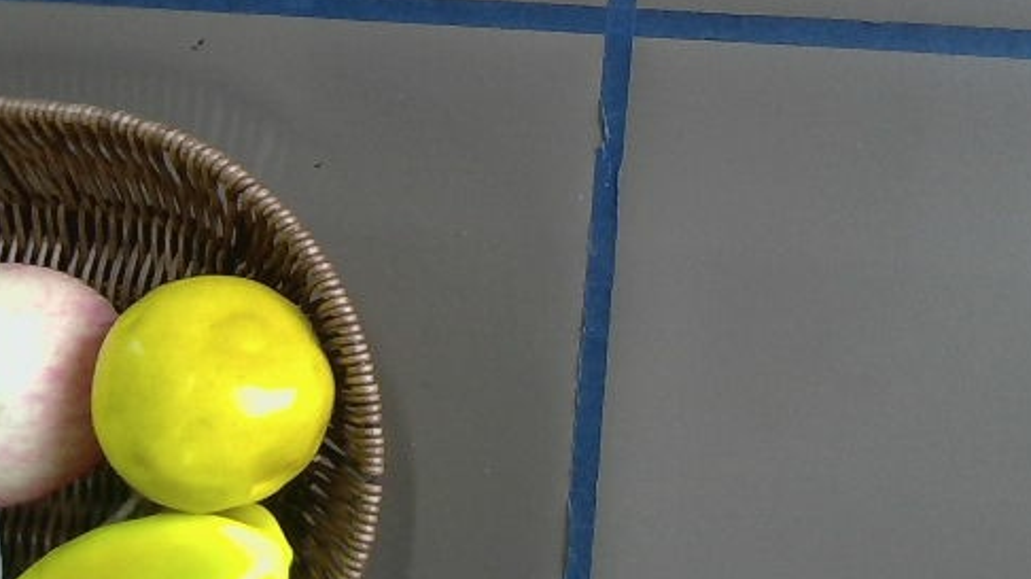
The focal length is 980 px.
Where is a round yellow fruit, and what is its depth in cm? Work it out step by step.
Position in the image: (211, 382)
Endpoints: (159, 286), (259, 499)
Apparent size = sqrt((259 - 159)**2 + (499 - 286)**2) = 235 px
Real size ~ 7.5 cm
Distance = focal length * real size / apparent size = 980 * 7.5 / 235 = 31.3 cm
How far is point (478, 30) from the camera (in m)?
0.36
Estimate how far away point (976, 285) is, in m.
0.34
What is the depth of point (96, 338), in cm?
32.4
